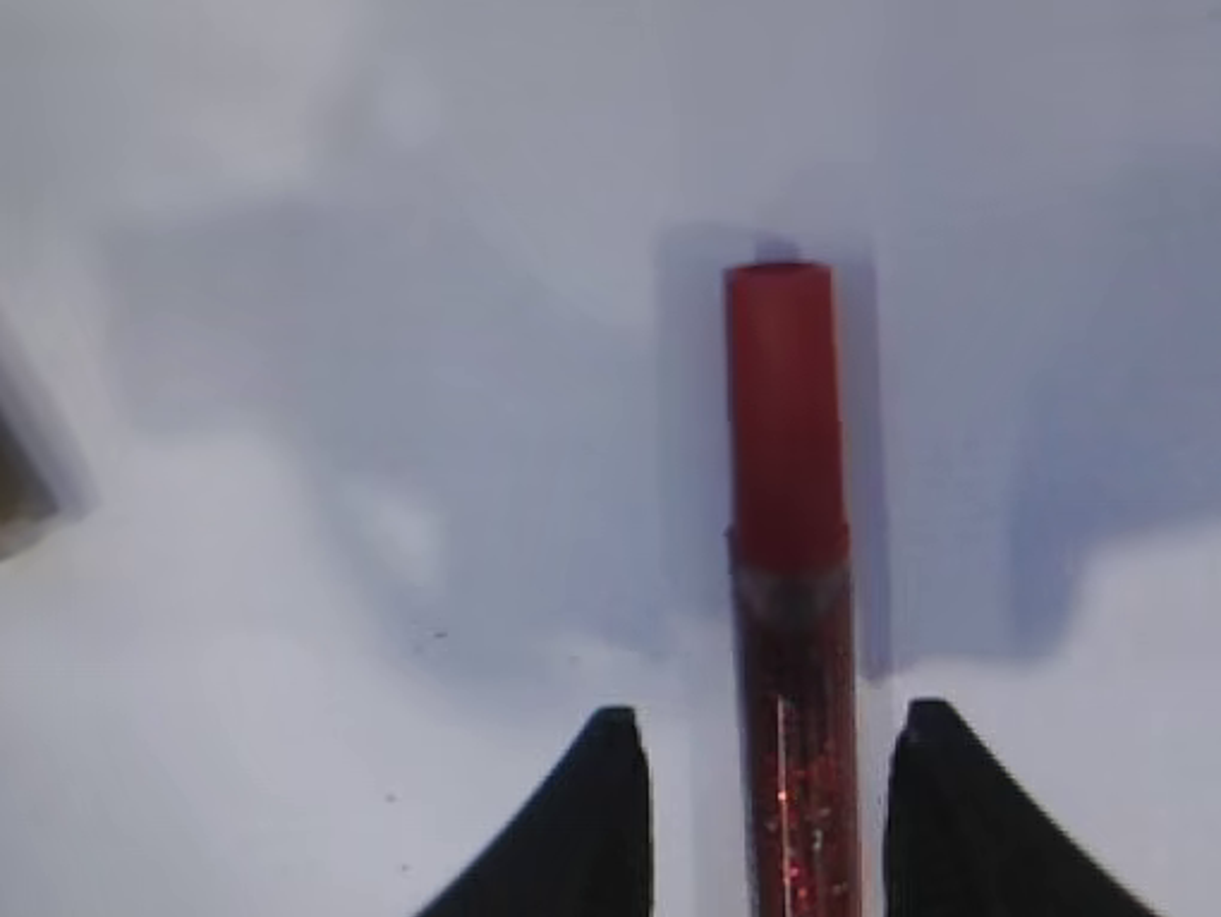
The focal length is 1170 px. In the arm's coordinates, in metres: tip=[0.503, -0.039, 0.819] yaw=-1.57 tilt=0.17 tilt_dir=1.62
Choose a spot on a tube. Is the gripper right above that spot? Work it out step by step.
Tube: pixel (788, 441)
Spot straight below the gripper: (780, 657)
Gap right in the picture ≈ 0.000 m
Gap up in the picture ≈ 0.025 m
Picture right, in the arm's axes = (cos(yaw), sin(yaw)) = (cos(-1.57), sin(-1.57)) = (0.001, -1.000)
Picture up, in the arm's axes = (-sin(yaw), cos(yaw)) = (1.000, 0.001)
Move = gap right × picture right + gap up × picture up = 0.000 × (0.001, -1.000) + 0.025 × (1.000, 0.001) = (0.025, 0.000) m
New position = tip + move = (0.503, -0.039) + (0.025, 0.000) = (0.528, -0.039) m
Distance to move = √(0.025² + 0.000²) = 0.025 m
Lined up (within 0.02 m)? 0.025 ≥ 0.02, so no
